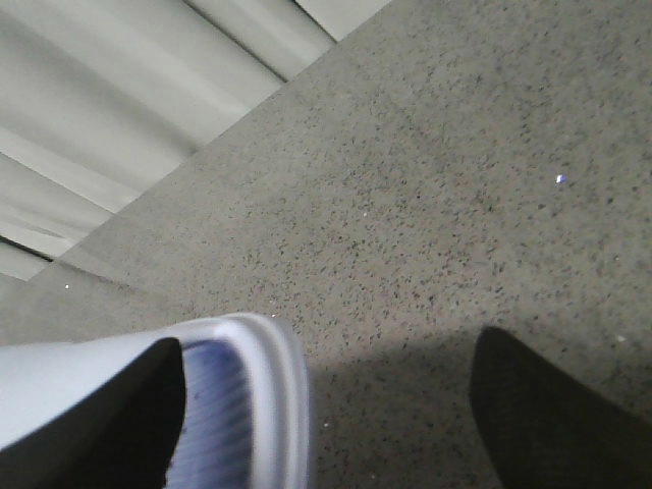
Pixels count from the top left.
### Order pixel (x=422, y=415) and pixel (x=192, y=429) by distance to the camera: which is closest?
pixel (x=192, y=429)

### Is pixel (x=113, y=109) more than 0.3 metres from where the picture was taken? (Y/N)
Y

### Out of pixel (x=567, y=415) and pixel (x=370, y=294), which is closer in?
pixel (x=567, y=415)

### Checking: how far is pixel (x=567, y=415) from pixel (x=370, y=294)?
0.228 metres

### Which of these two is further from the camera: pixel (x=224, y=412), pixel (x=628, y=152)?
pixel (x=628, y=152)

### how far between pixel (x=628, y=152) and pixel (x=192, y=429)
0.221 metres

